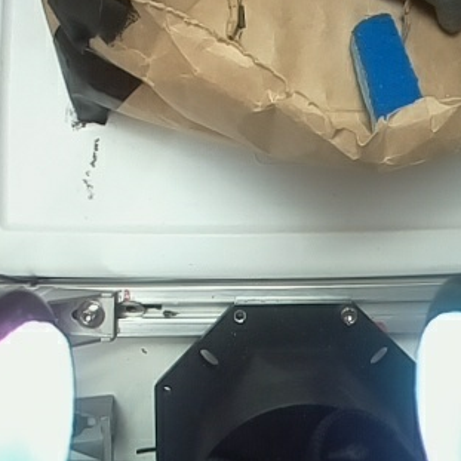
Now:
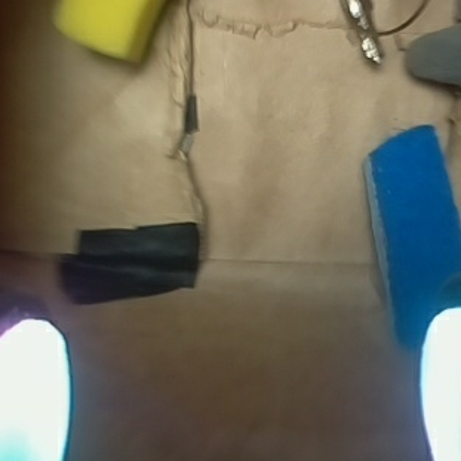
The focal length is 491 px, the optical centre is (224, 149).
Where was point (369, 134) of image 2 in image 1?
[352, 27]
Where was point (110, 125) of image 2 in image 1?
[189, 24]
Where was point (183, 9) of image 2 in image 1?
out of view
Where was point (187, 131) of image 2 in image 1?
[239, 26]
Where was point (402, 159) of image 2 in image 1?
[372, 30]
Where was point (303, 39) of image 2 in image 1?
out of view
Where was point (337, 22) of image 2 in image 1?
out of view
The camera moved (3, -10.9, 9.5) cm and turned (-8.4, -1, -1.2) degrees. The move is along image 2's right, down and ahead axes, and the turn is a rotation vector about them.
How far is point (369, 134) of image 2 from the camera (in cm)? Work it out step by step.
Match in image 1: (352, 27)
Lens distortion: small
Without the rotation = (352, 27) rotated by (8.4, 1, 1.2) degrees = (371, -51)
Shift in y = -51 - 134 = -185 px
Pixels from centre = -51 - 149 = -200 px
Depth = (focal length * move down - pixels from centre * move ahead) / shift = (491 * (-10.9) - (-200) * 9.5) / (-185) = (-5351.9 - (-1900)) / (-185) = -3451.9 / (-185) = 18.7 cm
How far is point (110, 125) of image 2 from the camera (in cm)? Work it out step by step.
Match in image 1: (189, 24)
Lens distortion: small
Without the rotation = (189, 24) rotated by (8.4, 1, 1.2) degrees = (200, -57)
Shift in y = -57 - 125 = -182 px
Pixels from centre = -57 - 149 = -206 px
Depth = (focal length * move down - pixels from centre * move ahead) / shift = (491 * (-10.9) - (-206) * 9.5) / (-182) = (-5351.9 - (-1957)) / (-182) = -3394.9 / (-182) = 18.7 cm
